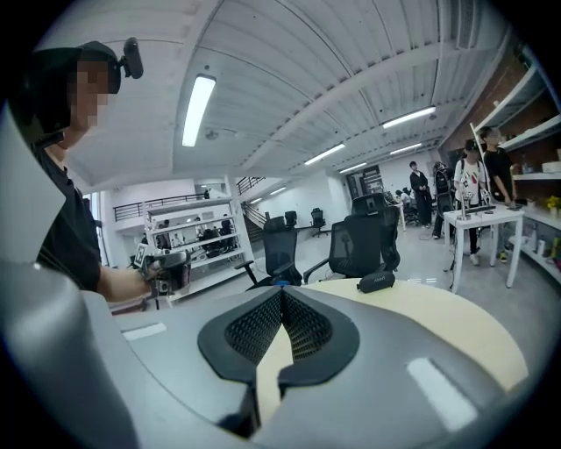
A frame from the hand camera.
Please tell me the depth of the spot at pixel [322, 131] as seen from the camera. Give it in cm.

274.6 centimeters.

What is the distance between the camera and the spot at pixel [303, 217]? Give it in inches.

The camera is 218.5 inches from the spot at pixel [303, 217].

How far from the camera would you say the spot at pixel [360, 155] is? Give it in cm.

I'd say 460.3 centimeters.

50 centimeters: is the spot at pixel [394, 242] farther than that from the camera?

yes

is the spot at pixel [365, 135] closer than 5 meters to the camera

yes

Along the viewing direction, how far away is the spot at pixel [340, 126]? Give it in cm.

Estimated at 257.8 centimeters.

